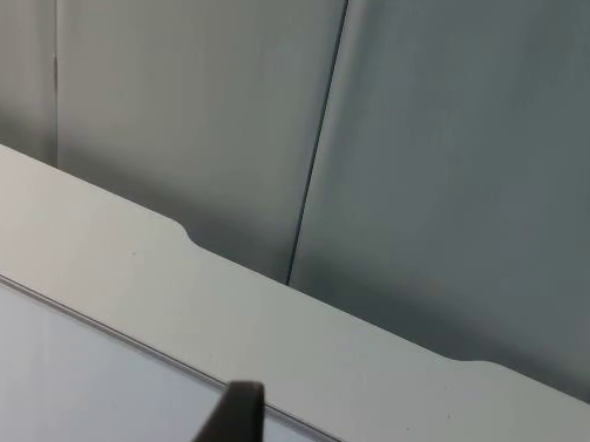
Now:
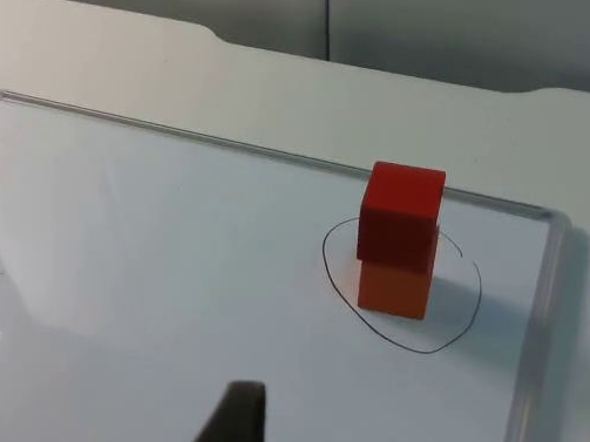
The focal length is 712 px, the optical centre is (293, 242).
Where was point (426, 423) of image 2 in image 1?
out of view
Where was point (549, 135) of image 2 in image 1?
[482, 416]
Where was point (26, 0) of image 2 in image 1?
[14, 159]
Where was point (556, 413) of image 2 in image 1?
out of view
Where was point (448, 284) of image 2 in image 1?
out of view
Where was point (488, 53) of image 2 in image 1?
[437, 313]
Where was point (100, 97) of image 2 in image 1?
[60, 282]
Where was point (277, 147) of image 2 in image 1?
[222, 374]
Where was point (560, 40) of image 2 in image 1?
[504, 320]
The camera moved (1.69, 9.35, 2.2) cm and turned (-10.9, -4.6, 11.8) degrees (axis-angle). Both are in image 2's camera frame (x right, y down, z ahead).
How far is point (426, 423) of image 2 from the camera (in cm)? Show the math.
Match in image 1: out of view, so can't triangulate
Depth ~ 45.2 cm
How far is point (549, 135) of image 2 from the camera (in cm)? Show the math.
Match in image 1: (482, 416)
Lens distortion: small
Without the rotation = (482, 416) rotated by (10.9, 4.6, -11.8) degrees = (557, 233)
Shift in y = 233 - 135 = 98 px
Pixels from centre = 233 - 242 = -9 px
Depth = (focal length * move down - pixels from centre * move ahead) / shift = (712 * 9.35 - (-9) * 2.2) / 98 = (6657.2 - (-19.8)) / 98 = 6677 / 98 = 68.1 cm
